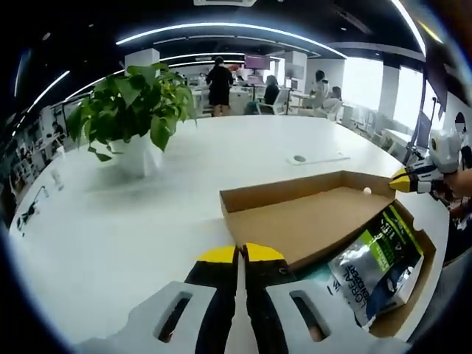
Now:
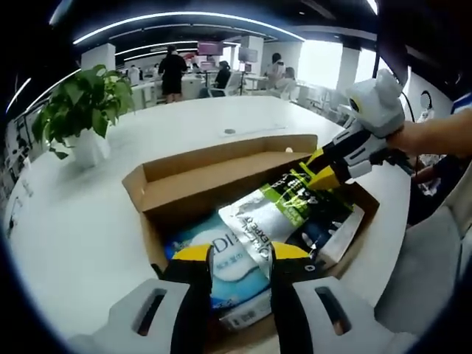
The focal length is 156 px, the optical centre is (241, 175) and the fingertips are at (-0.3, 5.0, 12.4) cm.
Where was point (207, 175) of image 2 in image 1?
[297, 212]
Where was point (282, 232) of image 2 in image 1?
[373, 279]
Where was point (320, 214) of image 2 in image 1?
[401, 260]
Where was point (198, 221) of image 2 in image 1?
[306, 271]
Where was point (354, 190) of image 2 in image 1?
[422, 237]
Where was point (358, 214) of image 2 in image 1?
[421, 258]
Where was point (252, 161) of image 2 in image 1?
[336, 201]
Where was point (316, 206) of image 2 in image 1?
[399, 252]
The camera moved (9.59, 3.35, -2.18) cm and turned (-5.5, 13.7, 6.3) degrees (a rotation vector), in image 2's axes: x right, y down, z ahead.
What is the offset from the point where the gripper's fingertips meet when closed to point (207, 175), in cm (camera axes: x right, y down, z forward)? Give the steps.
In image 1: (297, 212)
Lens distortion: too large to triangulate
Depth by eye: about 24.4 cm
Right of the camera = (x - centre x) * depth / focal length = (207 - 241) * 24.4 / 156 = -5.3 cm
Down from the camera = (y - centre y) * depth / focal length = (175 - 175) * 24.4 / 156 = 0.0 cm
From the fingertips = (right, down, depth) - fingertips = (-5.3, 0.0, 24.4) - (-0.3, 5.0, 12.4) = (-5.0, -5.0, 12.0) cm
If I closed now, would that point be between the fingertips? no
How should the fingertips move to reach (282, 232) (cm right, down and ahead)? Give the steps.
In image 1: (373, 279)
Lens distortion: too large to triangulate
Depth by eye: about 17.3 cm
Right of the camera: about 4.8 cm
Down from the camera: about 6.8 cm
From the fingertips = (right, down, depth) - fingertips = (4.8, 6.8, 17.3) - (-0.3, 5.0, 12.4) = (5.1, 1.8, 4.9) cm
If I closed now, would that point be between the fingertips? no
